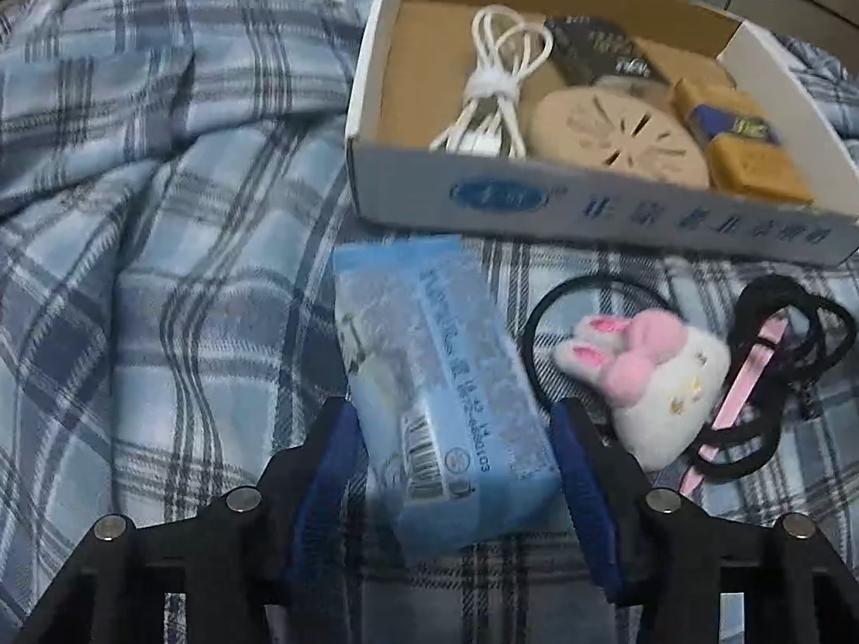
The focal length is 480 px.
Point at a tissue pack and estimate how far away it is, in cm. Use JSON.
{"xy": [446, 383], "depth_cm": 10.9}
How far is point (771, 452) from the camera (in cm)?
12.1
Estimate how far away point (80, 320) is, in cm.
10.9
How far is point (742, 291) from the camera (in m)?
0.167
